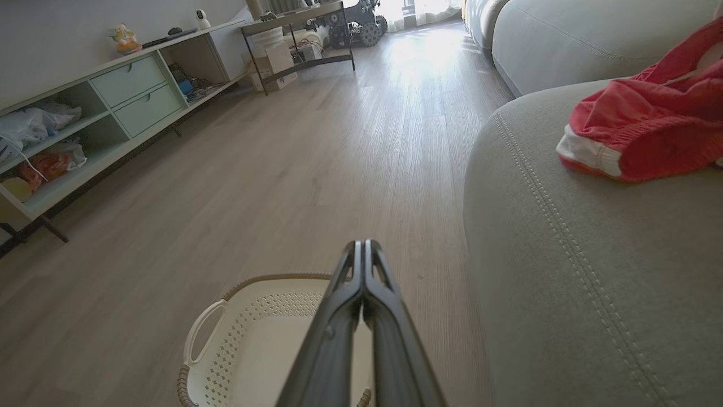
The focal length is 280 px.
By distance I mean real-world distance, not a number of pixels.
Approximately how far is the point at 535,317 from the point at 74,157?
5.676 feet

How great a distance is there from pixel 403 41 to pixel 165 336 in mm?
2834

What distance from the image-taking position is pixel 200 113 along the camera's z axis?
6.965 feet

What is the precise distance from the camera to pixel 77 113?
118.8 centimetres

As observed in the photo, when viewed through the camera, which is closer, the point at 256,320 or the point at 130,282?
the point at 256,320

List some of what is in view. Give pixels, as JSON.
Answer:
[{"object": "black-framed table", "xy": [299, 23]}]

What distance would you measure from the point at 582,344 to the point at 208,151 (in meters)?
1.632

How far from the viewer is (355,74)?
6.683ft

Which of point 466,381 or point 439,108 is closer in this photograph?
point 466,381

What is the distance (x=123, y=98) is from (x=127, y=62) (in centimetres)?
17.7

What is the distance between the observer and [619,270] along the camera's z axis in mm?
189

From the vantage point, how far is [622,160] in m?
0.212

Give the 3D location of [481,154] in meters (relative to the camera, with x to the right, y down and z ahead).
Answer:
(0.182, -0.074, 0.424)

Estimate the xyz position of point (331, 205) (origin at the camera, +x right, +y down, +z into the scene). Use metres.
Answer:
(-0.090, 0.007, 0.868)

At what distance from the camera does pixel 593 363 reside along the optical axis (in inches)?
6.70

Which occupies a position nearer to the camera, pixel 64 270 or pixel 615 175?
pixel 615 175

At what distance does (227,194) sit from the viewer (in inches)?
41.96

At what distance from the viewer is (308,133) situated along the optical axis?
1.362 m
